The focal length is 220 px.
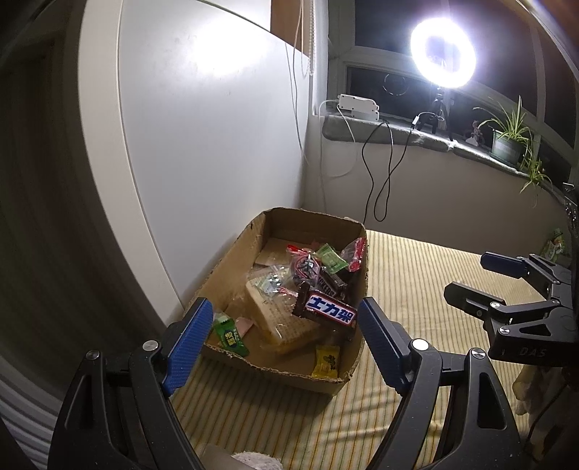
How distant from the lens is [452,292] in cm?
12.5

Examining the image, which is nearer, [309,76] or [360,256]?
[360,256]

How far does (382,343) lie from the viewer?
7.7 cm

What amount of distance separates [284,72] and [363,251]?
0.402 m

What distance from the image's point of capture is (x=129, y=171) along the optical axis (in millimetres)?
139

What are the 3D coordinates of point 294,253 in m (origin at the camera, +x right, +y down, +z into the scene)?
(0.012, 0.018, 0.270)

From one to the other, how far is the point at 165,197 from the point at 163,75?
0.395 ft

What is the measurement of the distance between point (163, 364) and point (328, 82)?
1435 mm

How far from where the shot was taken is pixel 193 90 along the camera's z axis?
0.590ft

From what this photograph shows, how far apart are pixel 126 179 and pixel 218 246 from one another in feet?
0.607

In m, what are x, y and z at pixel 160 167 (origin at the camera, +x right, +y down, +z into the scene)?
(-0.115, -0.066, 0.176)

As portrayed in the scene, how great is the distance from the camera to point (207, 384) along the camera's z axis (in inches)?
7.32

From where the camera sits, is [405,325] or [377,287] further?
[377,287]

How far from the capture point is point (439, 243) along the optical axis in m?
0.677

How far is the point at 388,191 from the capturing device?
2.158 feet

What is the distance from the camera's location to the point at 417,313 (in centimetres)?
26.4

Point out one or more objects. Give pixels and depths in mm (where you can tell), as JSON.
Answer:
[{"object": "white panel", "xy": [202, 152], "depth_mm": 230}, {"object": "red wrapper", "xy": [354, 253], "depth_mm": 272}, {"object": "potted plant", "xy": [506, 139]}, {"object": "yellow candy", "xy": [325, 361], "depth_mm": 200}, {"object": "bagged bread slice", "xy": [282, 321], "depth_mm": 216}, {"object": "ring light", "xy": [442, 57]}]

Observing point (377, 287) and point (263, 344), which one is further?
point (377, 287)
